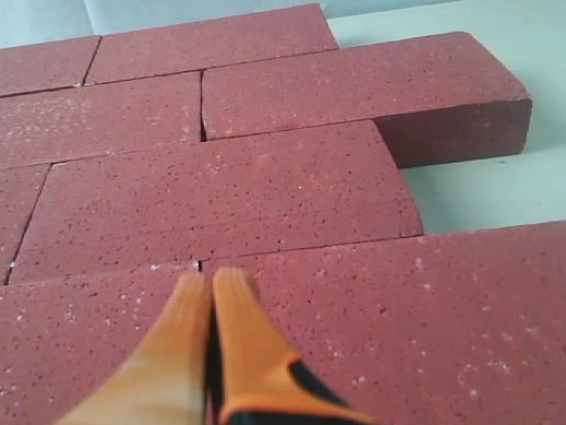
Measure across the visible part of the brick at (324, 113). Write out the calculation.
Real size: about 23.2 cm
Opposite edges: (206, 130), (523, 87)
Size in pixels = sqrt((523 - 206)^2 + (130 - 87)^2) = 320 px
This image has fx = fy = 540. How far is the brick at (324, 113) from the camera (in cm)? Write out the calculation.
Depth = focal length * real size / size in pixels = 540 * 23.2 / 320 = 39.1 cm
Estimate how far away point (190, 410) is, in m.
0.067
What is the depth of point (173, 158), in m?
0.385
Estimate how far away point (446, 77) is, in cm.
41.8
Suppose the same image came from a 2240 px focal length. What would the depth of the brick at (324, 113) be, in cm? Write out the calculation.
Depth = focal length * real size / size in pixels = 2240 * 23.2 / 320 = 162.4 cm
